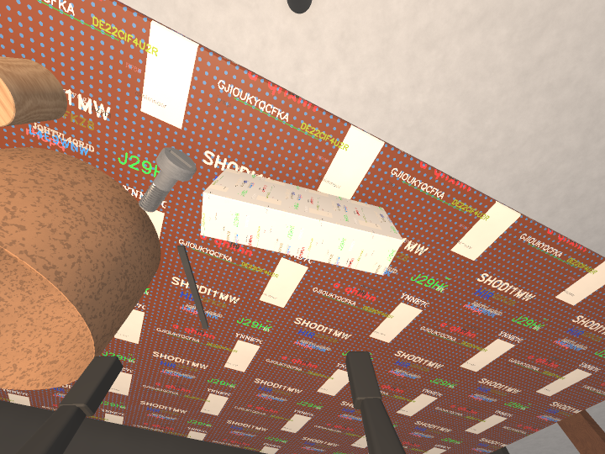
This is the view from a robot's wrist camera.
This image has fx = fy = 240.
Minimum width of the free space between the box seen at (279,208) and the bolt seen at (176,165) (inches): 1 inch
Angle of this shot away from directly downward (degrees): 30 degrees
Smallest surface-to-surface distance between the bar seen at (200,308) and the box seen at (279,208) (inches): 4 inches
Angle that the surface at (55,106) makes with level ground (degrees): 90 degrees
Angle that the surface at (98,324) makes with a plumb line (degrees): 0 degrees
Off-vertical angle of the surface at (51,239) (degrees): 1 degree
